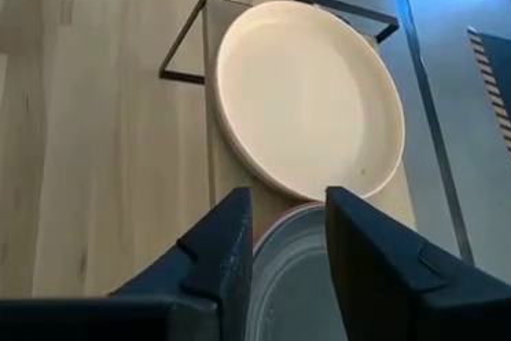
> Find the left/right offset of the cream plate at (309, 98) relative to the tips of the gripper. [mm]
Around 43 millimetres to the right.
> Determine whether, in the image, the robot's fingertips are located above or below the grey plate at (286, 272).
The robot's fingertips appear above the grey plate at (286, 272) in the image.
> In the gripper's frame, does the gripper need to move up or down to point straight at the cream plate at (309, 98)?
Shift down.
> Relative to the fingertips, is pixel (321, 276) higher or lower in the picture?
In the picture, pixel (321, 276) appears lower than the fingertips.
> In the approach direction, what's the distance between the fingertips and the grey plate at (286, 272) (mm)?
Approx. 146 millimetres.
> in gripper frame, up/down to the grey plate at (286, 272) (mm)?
136 millimetres down in the wrist view.
